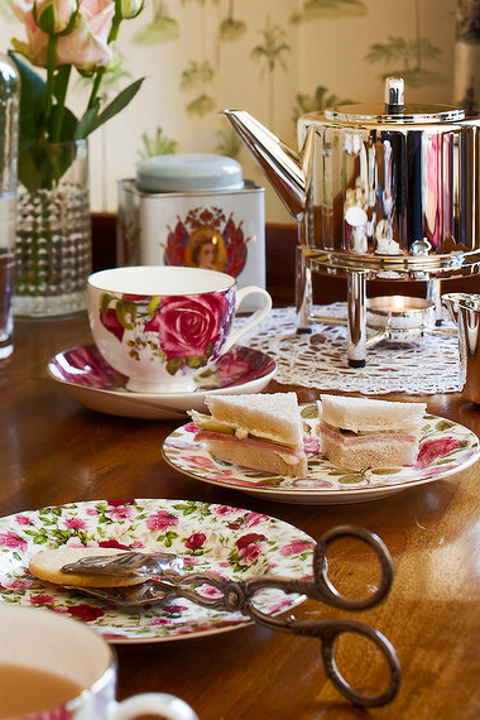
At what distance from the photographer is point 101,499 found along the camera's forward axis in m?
0.83

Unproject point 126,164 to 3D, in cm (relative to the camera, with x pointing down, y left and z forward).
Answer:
(-29, 17, 195)

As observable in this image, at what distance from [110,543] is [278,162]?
56 cm

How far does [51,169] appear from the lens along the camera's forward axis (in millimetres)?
1282

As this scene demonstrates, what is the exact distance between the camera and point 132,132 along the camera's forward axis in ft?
6.39

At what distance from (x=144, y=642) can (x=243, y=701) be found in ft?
0.18

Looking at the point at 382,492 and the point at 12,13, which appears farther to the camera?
the point at 12,13

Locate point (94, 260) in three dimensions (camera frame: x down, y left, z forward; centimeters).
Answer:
(-12, 17, 152)

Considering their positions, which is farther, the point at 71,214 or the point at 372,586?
the point at 71,214

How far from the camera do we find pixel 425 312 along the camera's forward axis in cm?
126

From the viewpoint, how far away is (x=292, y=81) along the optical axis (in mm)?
2528

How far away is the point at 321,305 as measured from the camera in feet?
4.60

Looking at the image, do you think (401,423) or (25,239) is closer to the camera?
(401,423)

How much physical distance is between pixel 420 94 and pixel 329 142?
1441 mm

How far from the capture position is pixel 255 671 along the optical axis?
624 millimetres

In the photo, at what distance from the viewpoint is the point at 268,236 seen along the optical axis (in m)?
1.46

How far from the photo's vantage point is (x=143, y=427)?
3.32ft

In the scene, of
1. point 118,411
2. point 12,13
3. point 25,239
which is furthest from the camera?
point 12,13

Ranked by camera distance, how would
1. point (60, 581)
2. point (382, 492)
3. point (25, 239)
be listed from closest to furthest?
point (60, 581) → point (382, 492) → point (25, 239)

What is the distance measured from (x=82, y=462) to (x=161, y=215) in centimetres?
46

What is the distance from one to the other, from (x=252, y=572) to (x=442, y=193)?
52cm

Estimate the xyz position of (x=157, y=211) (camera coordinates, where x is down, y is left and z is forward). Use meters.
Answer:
(-0.15, 0.08, 1.32)

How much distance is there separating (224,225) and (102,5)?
0.82ft
